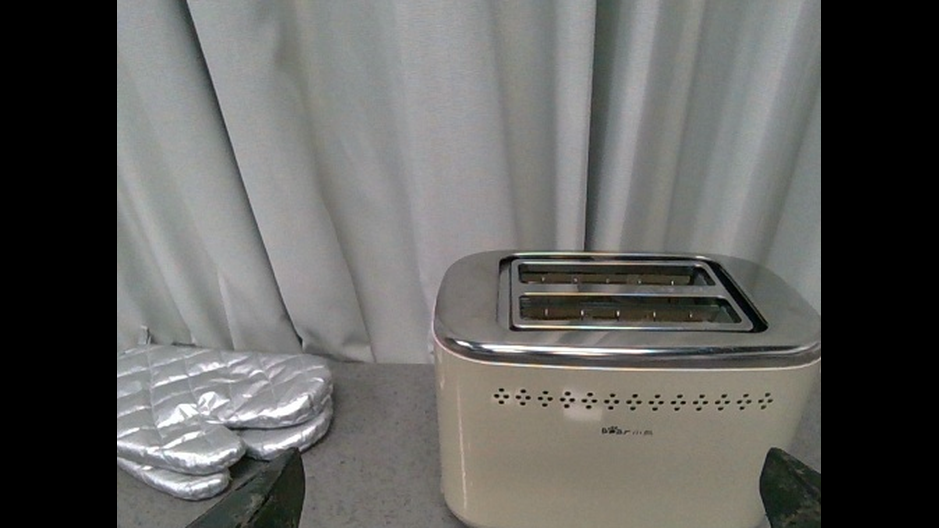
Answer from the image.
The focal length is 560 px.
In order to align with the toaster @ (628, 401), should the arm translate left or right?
right
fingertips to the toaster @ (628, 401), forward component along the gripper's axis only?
roughly 19.2 cm
